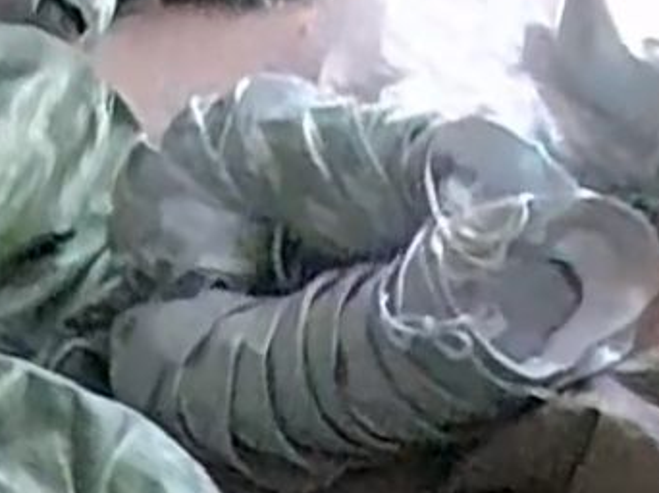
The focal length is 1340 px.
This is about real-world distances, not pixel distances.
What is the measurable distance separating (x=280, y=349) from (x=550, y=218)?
259 millimetres

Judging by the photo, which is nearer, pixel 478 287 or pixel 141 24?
pixel 478 287

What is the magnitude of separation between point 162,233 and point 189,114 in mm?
126

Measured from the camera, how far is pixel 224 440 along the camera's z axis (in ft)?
3.91

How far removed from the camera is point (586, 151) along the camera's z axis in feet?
5.03

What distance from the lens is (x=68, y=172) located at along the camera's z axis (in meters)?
1.39

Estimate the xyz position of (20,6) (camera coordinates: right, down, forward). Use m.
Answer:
(-0.477, -0.370, 2.038)

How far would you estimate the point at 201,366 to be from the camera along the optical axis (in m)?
1.20

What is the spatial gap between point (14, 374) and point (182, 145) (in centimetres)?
38.6

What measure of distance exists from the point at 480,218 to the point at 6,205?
48.8 cm

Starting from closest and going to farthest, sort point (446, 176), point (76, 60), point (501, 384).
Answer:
point (501, 384)
point (446, 176)
point (76, 60)

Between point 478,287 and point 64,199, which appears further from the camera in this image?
point 64,199

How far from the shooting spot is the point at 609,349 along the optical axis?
1132mm

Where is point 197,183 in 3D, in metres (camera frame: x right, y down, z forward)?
(-0.119, -0.057, 1.206)

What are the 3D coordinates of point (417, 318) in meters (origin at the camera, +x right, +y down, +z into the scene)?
(0.071, 0.058, 1.087)

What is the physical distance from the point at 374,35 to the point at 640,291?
0.82 m

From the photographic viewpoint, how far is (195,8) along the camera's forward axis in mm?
2143

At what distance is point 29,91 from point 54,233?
18.8 centimetres

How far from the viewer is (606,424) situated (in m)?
1.04

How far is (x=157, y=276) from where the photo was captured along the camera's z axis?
3.916 ft

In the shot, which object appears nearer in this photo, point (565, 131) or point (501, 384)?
point (501, 384)

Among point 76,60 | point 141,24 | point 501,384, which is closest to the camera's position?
point 501,384

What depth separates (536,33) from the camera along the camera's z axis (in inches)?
66.48
